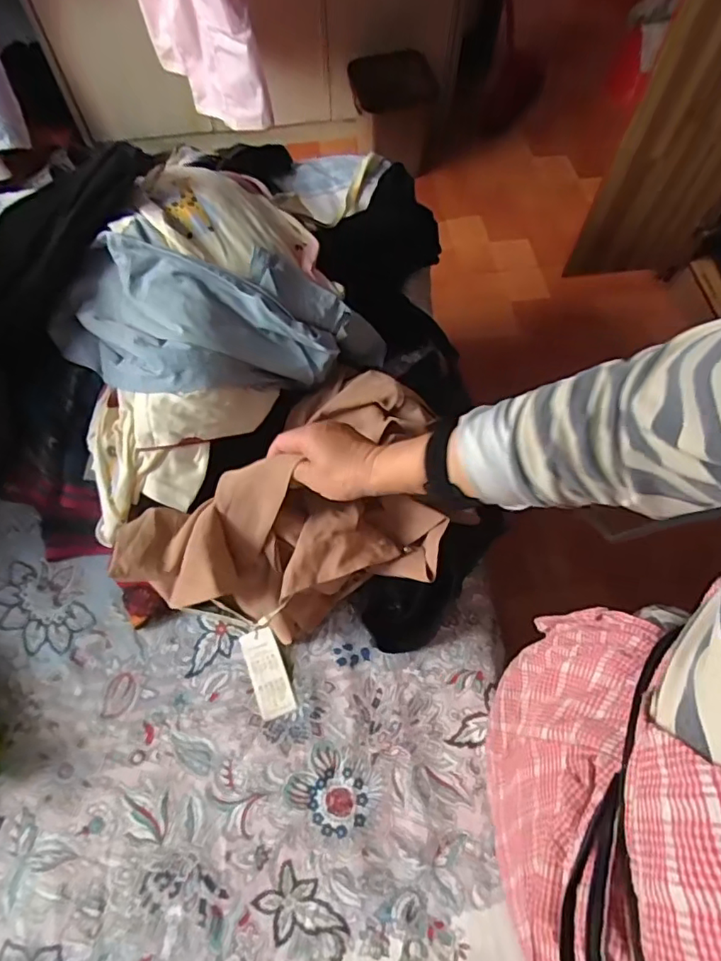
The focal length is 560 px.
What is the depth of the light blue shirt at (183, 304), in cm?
64.8
